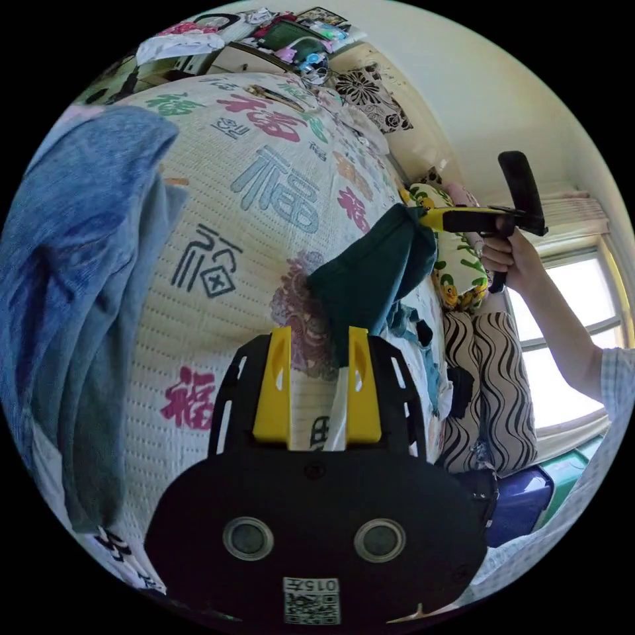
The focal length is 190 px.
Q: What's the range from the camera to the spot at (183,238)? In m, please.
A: 0.140 meters
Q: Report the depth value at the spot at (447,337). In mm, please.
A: 1126 millimeters
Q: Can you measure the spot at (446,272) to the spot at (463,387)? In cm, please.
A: 73.0 centimeters
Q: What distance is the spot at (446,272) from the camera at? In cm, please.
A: 102.6 centimeters
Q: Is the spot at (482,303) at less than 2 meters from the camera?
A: Yes
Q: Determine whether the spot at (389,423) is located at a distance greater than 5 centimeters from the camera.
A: Yes
